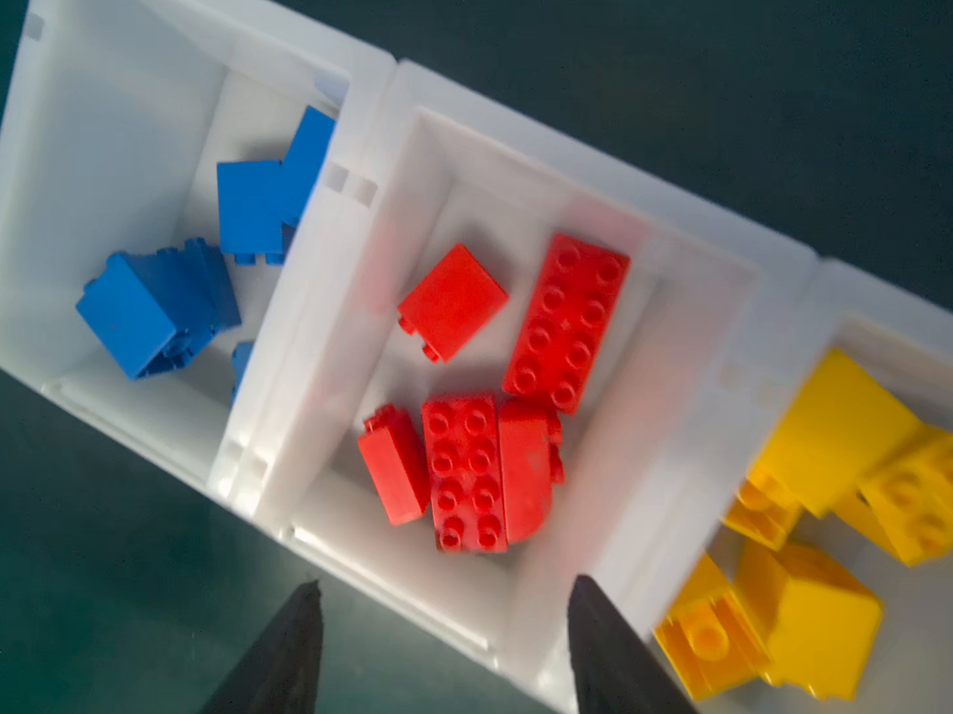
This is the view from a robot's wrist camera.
Question: If someone viewed this photo upside down, would the blue plastic brick @ (x=156, y=305) look higher than the yellow brick @ (x=814, y=614) to them?
Answer: no

Question: Scanning this image left to right, as in English, would you reach the blue plastic brick @ (x=156, y=305) before or after the centre?
Answer: before

Question: Coming at the yellow brick @ (x=814, y=614) from the side nearest the gripper: is that from the left or right in the image?
Answer: left

Question: To shift a digital zoom from framing the blue plastic brick @ (x=156, y=305) to framing the yellow brick @ (x=814, y=614), which horizontal direction must the view pan in the image, left or right?
Answer: right

